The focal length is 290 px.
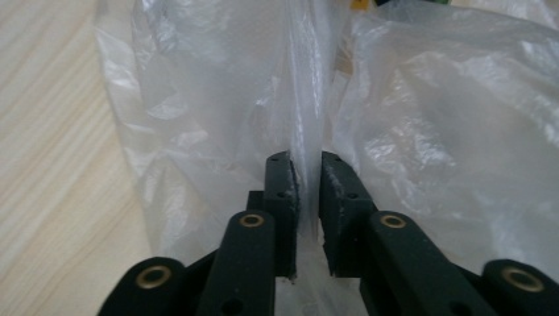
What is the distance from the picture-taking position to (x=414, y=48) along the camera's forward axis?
0.132m

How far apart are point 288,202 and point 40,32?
19.4 centimetres

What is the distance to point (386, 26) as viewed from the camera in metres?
0.139

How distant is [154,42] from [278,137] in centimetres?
9.1

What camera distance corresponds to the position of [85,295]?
0.388ft

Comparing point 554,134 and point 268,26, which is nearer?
point 554,134

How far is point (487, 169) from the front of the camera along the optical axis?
0.100 metres

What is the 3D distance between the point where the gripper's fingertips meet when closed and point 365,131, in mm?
31

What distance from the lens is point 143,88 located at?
0.140 meters

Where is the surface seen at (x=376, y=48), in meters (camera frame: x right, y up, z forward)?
(0.045, 0.052, 0.134)

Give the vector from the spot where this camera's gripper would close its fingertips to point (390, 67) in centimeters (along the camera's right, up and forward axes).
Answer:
(4.0, 4.8, 1.4)

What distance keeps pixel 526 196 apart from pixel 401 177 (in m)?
0.040

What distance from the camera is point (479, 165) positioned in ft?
0.333

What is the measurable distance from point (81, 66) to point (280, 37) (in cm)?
11.3

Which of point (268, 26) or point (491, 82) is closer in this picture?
point (491, 82)

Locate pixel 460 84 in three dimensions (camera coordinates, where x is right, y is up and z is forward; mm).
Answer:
(76, 31, 119)

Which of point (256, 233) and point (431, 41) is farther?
point (431, 41)

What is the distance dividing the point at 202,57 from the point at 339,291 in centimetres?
12.3

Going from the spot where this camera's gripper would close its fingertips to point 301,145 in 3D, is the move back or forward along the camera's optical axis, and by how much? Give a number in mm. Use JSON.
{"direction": "back", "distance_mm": 19}

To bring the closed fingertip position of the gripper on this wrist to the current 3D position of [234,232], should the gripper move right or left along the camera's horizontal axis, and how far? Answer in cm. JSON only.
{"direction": "left", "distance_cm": 2.0}

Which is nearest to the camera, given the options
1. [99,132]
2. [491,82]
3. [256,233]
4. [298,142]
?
[256,233]

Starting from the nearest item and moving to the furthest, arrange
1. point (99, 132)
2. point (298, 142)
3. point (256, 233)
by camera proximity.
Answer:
point (256, 233), point (298, 142), point (99, 132)

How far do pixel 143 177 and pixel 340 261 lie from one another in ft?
0.328

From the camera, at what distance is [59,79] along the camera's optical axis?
15.7 cm

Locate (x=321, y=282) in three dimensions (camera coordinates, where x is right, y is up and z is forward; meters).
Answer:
(0.013, -0.039, 0.089)

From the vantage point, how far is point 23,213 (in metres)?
0.132

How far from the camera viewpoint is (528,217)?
0.092m
